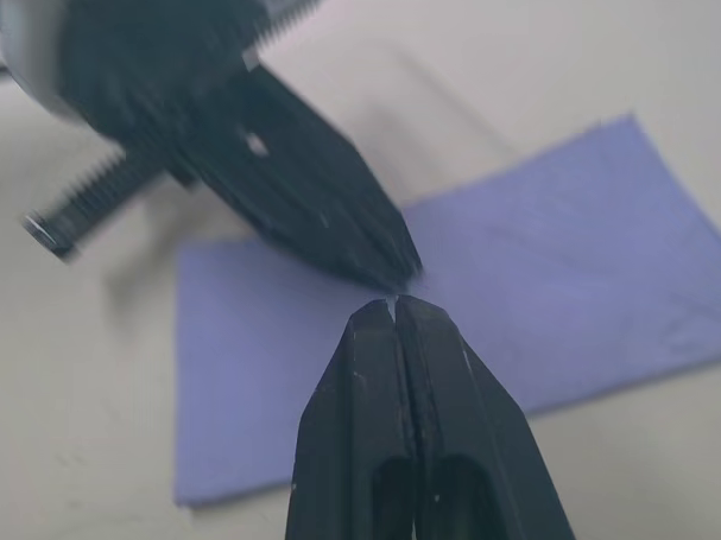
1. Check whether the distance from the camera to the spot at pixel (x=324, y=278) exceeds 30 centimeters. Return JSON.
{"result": false}
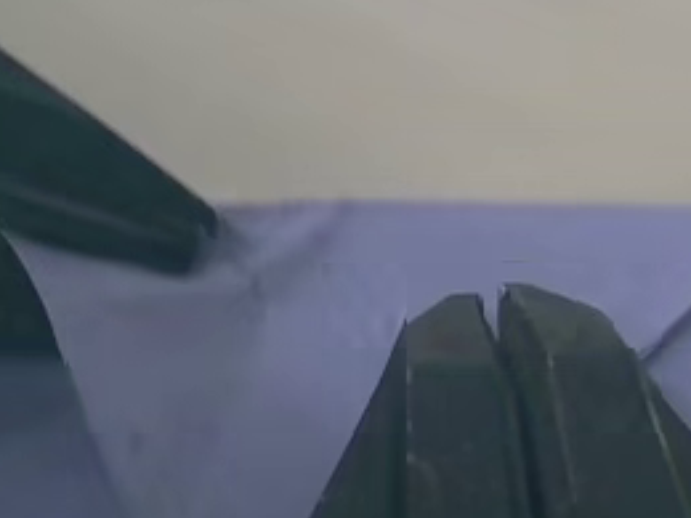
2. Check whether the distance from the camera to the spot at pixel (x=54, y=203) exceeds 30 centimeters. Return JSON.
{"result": false}
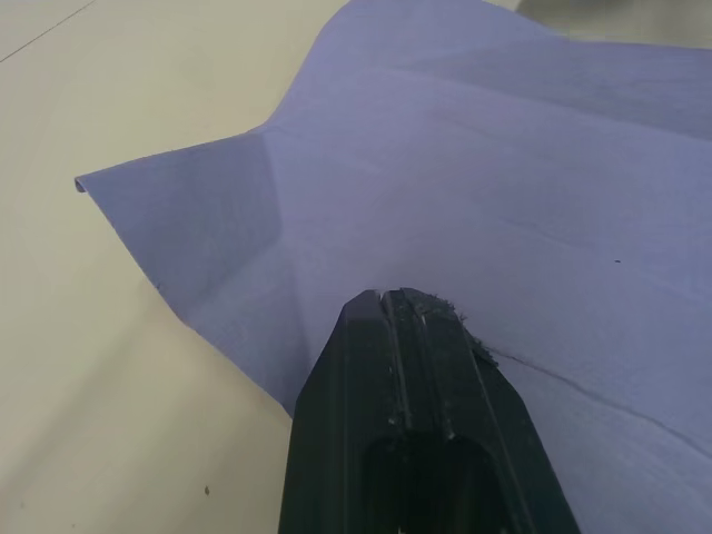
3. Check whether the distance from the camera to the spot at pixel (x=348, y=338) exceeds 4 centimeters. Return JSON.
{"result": true}
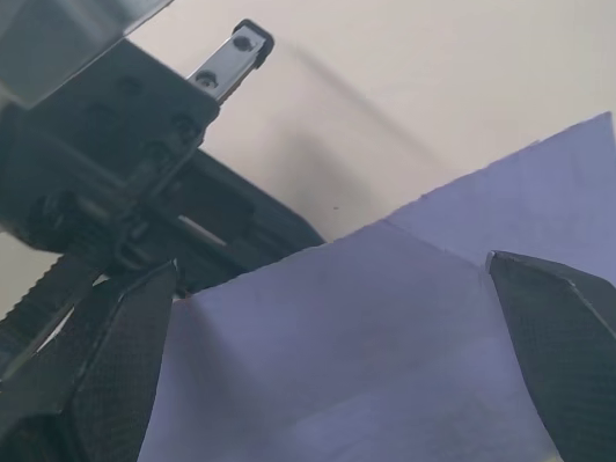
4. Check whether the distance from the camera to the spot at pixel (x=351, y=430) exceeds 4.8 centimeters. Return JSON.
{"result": true}
